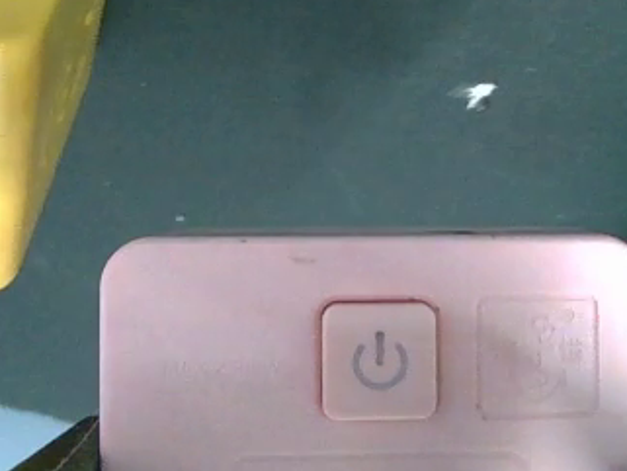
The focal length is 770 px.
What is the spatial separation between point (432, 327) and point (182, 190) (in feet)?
0.45

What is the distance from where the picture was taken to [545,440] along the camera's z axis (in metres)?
0.08

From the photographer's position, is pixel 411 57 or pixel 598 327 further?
pixel 411 57

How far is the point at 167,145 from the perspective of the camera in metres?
0.19

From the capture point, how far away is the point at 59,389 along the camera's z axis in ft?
1.08

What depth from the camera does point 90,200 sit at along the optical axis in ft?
0.71

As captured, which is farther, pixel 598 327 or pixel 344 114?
pixel 344 114

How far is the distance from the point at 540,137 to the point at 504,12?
40 mm

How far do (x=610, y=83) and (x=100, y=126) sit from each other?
0.397 feet

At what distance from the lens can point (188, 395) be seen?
0.09 m

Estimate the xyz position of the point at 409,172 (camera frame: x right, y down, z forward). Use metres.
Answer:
(0.025, -0.016, 0.197)

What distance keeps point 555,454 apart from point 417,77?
104 millimetres

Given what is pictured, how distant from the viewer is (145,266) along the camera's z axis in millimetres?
86

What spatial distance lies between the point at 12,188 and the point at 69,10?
2.7cm

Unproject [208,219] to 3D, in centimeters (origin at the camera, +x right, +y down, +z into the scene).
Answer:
(-2.9, -0.5, 22.0)

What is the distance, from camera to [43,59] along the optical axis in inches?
3.88

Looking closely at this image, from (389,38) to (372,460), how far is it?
101 mm

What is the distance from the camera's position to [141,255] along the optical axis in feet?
0.28

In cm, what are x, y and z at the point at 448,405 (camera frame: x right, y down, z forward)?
(1.5, 1.9, 8.4)

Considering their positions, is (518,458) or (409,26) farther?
(409,26)

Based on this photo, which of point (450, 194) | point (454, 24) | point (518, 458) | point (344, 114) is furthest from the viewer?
point (450, 194)

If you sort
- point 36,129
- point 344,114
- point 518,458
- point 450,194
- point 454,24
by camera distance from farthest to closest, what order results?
1. point 450,194
2. point 344,114
3. point 454,24
4. point 36,129
5. point 518,458

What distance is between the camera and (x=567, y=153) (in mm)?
186
